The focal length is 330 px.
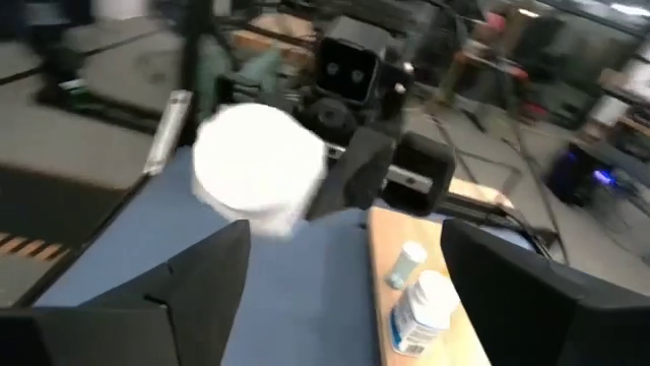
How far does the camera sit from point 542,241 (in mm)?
672

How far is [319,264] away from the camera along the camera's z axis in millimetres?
475

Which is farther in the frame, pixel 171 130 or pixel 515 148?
pixel 515 148

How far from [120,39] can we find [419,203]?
151.26 inches

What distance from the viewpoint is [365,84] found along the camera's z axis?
23.7cm

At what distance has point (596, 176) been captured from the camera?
283.3cm

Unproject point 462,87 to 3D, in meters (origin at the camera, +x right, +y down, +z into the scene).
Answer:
(1.698, -1.135, 4.014)

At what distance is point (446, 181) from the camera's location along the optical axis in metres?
0.227

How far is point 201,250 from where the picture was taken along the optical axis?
8.0 cm

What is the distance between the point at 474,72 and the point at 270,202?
4400 mm

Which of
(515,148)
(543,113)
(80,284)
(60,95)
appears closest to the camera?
(80,284)

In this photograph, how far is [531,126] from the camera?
4.313 m

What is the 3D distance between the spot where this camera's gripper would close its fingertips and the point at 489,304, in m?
0.043

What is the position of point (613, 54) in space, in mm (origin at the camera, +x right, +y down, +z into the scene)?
(3348, -1459, 3780)

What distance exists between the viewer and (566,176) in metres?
2.993

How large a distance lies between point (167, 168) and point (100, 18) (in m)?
3.653

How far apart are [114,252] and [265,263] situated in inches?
7.21

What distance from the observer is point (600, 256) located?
237.4 centimetres

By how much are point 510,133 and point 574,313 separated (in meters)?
4.690

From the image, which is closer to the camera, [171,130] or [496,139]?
[171,130]

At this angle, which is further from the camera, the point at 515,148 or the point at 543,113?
the point at 543,113

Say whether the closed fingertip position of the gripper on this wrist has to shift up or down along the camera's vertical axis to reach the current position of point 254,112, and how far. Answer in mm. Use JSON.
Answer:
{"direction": "up", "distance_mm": 44}

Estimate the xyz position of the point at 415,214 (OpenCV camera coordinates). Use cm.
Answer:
(7.0, 2.4, 25.1)

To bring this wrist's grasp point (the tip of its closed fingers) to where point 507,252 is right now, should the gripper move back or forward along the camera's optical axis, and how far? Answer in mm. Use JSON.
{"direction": "back", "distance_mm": 28}

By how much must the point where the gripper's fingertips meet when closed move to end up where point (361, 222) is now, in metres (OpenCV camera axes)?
(0.057, 0.053, 0.475)

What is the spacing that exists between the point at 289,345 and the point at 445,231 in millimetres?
316

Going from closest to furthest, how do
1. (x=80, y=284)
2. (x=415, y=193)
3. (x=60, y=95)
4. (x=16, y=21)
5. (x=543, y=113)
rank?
(x=415, y=193)
(x=80, y=284)
(x=16, y=21)
(x=60, y=95)
(x=543, y=113)
